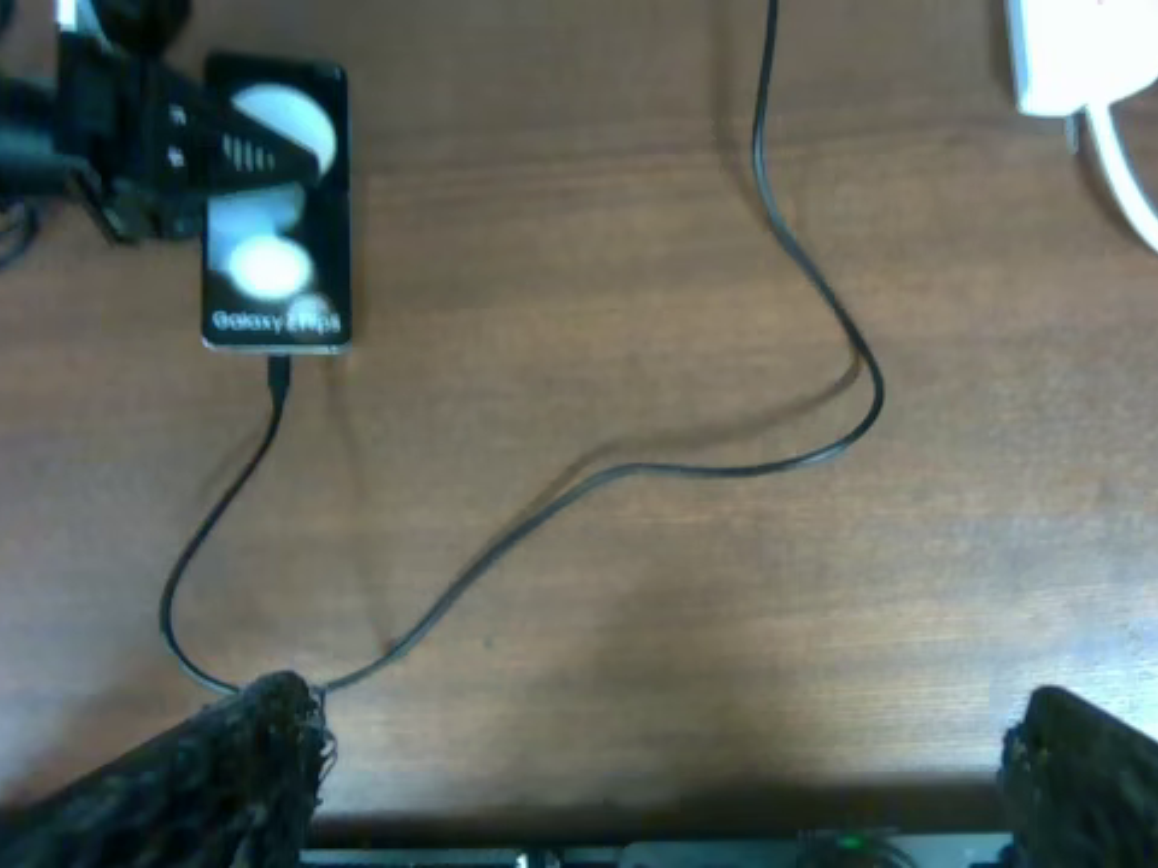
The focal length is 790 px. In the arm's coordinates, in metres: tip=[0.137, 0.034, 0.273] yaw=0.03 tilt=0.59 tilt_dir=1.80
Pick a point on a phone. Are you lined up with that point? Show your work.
Phone: at (276, 230)
Spot straight below the gripper: (753, 593)
Offset right in the picture ≈ -0.248 m
Offset up in the picture ≈ 0.183 m
Picture right, in the arm's axes = (cos(yaw), sin(yaw)) = (cos(0.03), sin(0.03)) = (1.000, 0.030)
Picture up, in the arm's axes = (-sin(yaw), cos(yaw)) = (-0.030, 1.000)
Move = offset right × picture right + offset up × picture up = -0.248 × (1.000, 0.030) + 0.183 × (-0.030, 1.000) = (-0.253, 0.176) m
Goal = tip + move = (0.137, 0.034) + (-0.253, 0.176) = (-0.116, 0.210) m
Distance to move = √((-0.253)² + 0.176²) = 0.308 m
Lined up (within 0.02 m)? 0.308 ≥ 0.02, so no
